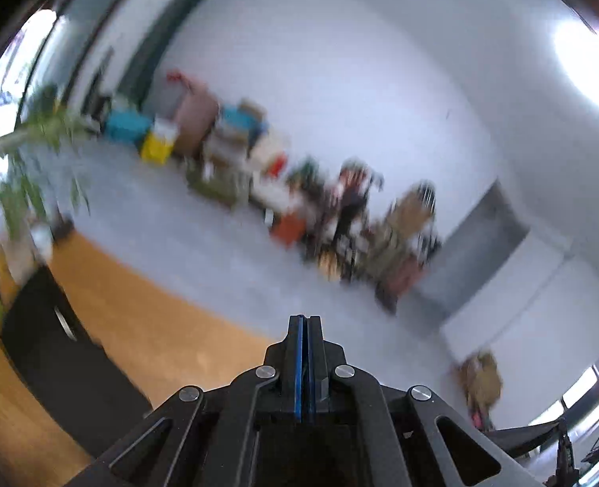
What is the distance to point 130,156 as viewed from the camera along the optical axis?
1717 mm

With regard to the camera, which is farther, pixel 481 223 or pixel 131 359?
pixel 481 223

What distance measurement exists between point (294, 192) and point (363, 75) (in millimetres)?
1511

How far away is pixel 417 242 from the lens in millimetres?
2755

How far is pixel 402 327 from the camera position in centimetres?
259.9

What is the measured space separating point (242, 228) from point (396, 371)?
182.1cm

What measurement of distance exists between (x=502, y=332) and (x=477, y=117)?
3.067 m

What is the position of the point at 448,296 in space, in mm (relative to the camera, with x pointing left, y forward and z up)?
(-2727, 3828, -943)

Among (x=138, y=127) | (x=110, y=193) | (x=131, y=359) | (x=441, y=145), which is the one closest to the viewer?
(x=131, y=359)

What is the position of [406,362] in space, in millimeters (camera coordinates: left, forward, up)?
(-1051, 2025, -1151)

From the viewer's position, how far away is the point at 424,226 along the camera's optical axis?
269.0 centimetres

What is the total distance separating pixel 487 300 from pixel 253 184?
381.3 centimetres

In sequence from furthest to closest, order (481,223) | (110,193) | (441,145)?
(481,223)
(441,145)
(110,193)

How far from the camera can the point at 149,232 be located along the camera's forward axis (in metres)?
1.281

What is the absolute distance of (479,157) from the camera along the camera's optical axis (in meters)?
2.526

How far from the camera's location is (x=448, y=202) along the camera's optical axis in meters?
2.853

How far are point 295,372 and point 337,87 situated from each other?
2721mm

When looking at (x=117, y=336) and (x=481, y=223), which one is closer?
(x=117, y=336)

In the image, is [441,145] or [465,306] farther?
[465,306]

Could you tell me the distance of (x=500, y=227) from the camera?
10.556ft

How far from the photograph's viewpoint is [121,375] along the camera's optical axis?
32.7 cm

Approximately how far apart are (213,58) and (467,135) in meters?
3.158

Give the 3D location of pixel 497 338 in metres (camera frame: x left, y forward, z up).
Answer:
(-2.954, 2.543, -1.365)
